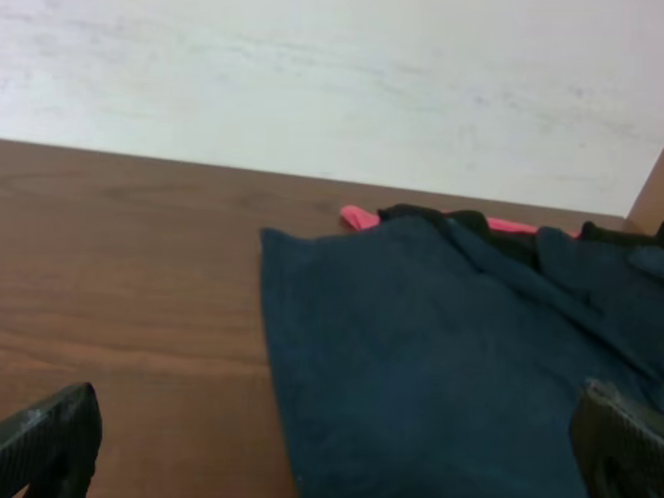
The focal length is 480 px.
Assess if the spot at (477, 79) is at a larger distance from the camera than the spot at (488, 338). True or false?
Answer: true
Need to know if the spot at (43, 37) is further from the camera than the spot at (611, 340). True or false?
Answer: true
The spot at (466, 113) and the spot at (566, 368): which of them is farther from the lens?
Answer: spot at (466, 113)
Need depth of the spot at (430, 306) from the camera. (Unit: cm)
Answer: 39.3
